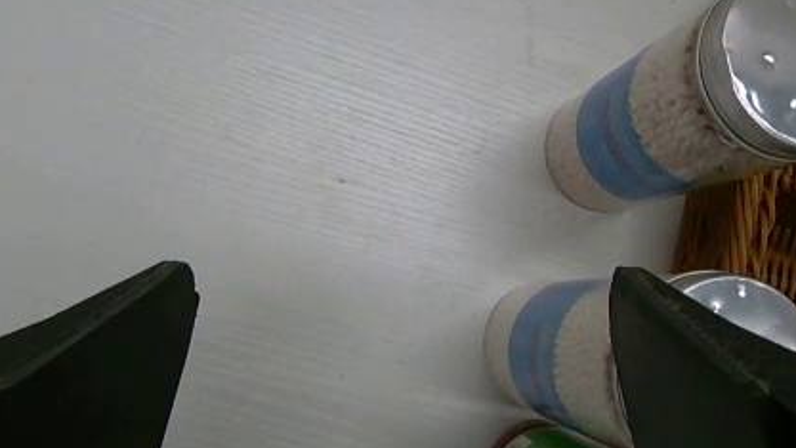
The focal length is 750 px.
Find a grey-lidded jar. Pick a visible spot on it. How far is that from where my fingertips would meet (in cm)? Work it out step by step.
Where the fingertips would meet: pixel (397, 282), depth ≈ 14.9 cm
Grey-lidded jar: pixel (758, 86), depth ≈ 21.5 cm
Forward = object depth - fingertip depth = 21.5 - 14.9 = 6.6 cm
Right of the fingertips ≈ 10.1 cm
Down from the fingertips ≈ -4.9 cm
Distance = √(forward² + right² + down²) = √(6.6² + 10.1² + (-4.9)²) = 13.0 cm
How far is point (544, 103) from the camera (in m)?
0.361
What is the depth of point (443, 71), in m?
0.353
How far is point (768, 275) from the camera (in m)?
0.363
